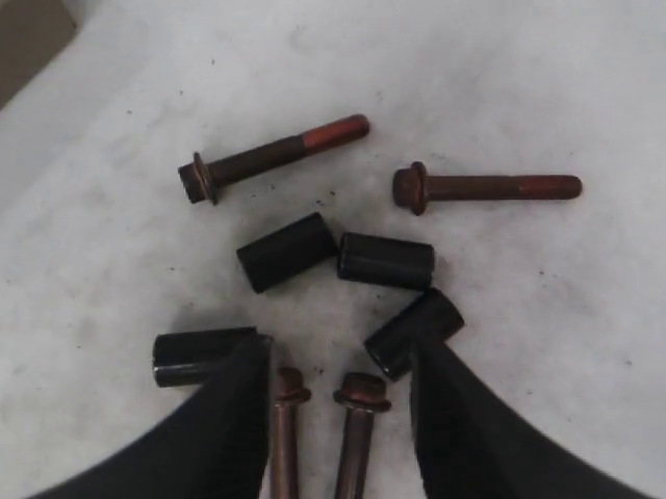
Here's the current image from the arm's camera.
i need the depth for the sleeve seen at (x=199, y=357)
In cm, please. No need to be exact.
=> 17 cm
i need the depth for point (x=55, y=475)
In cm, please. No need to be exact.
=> 18 cm
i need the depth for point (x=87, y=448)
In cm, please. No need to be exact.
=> 18 cm
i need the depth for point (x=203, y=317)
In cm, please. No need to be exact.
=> 19 cm
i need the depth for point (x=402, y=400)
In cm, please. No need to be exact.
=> 19 cm
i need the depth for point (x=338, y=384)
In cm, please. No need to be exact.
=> 19 cm
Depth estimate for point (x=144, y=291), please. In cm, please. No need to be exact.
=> 19 cm
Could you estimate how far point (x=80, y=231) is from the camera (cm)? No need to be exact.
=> 19 cm
